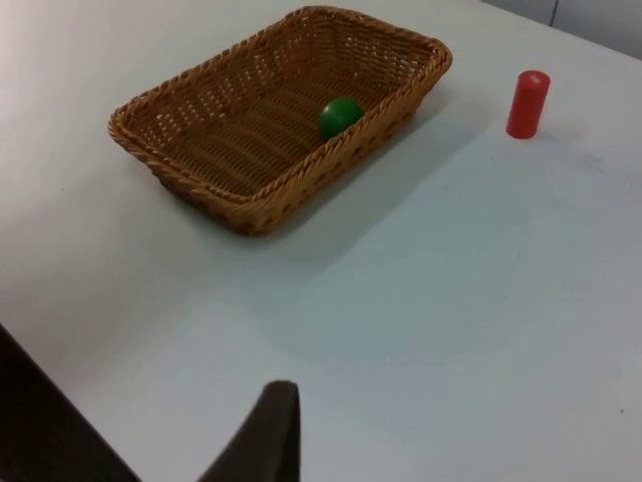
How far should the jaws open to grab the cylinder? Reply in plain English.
I'd say 1.2 in.
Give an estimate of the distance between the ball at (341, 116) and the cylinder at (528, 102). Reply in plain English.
Close to 7.0 in.
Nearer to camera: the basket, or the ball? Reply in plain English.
That's the basket.
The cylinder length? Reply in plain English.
Probably 2.6 in.
